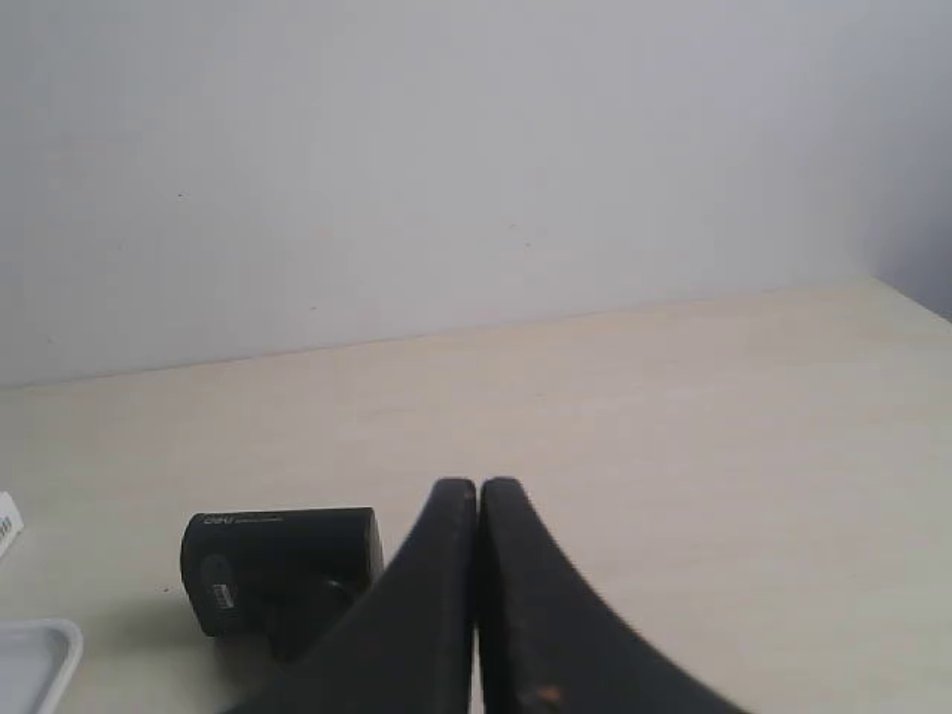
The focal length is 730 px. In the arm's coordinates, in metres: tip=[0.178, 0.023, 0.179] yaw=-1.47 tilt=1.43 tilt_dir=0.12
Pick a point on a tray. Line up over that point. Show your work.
Tray: pixel (33, 662)
Spot straight below the gripper: below the image
Gap right in the image ≈ -0.255 m
Gap up in the image ≈ 0.163 m
Image right, in the arm's axes = (cos(yaw), sin(yaw)) = (cos(-1.47), sin(-1.47)) = (0.101, -0.995)
Image up, in the arm's axes = (-sin(yaw), cos(yaw)) = (0.995, 0.101)
Move = gap right · image right + gap up · image up = -0.255 · (0.101, -0.995) + 0.163 · (0.995, 0.101) = (0.136, 0.270) m
Target = tip + move = (0.178, 0.023) + (0.136, 0.270) = (0.314, 0.293) m
Distance to move = √(0.136² + 0.270²) = 0.302 m
Lined up before moving (within 0.02 m)? 0.302 ≥ 0.02, so no
